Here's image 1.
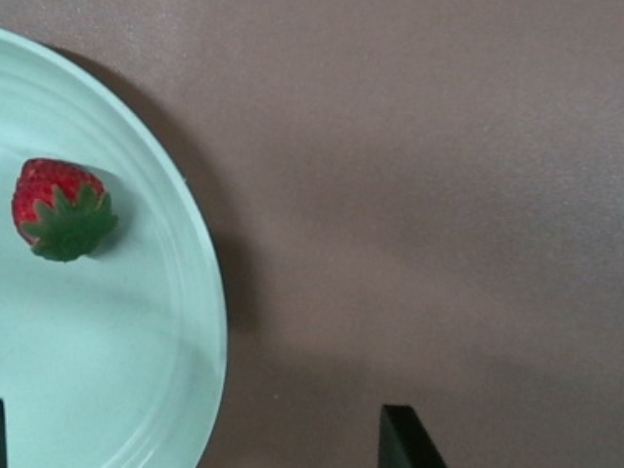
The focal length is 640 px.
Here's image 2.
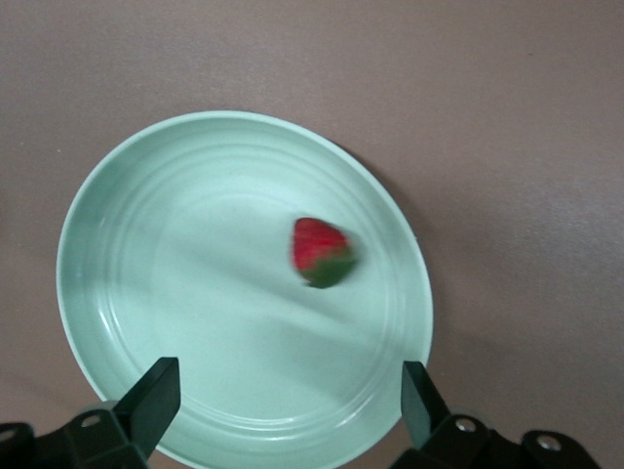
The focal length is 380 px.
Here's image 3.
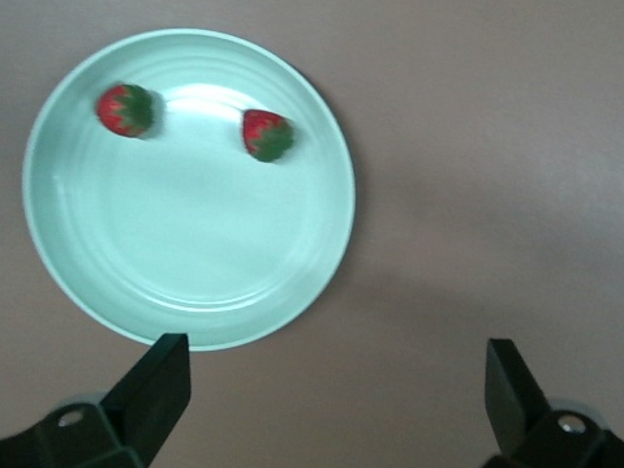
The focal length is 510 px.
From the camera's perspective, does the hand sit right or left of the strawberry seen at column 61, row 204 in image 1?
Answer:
Right.
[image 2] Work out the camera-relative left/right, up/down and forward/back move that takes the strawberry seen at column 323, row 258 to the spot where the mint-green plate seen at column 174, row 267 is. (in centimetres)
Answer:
Left 8.5 centimeters, then down 0.8 centimeters, then forward 4.5 centimeters.
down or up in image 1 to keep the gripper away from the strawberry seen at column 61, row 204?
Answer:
Down.
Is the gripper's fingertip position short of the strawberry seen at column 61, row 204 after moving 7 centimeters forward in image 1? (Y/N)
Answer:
N.
